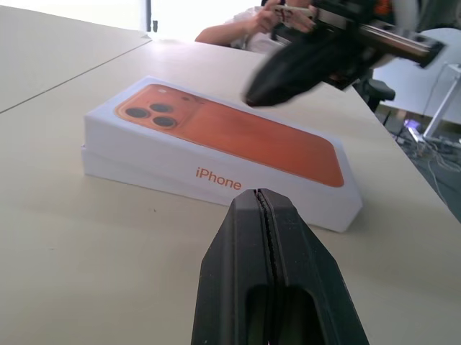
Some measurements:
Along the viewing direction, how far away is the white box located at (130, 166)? Roughly 18.8 centimetres
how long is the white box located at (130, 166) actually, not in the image Roughly 18.1 centimetres
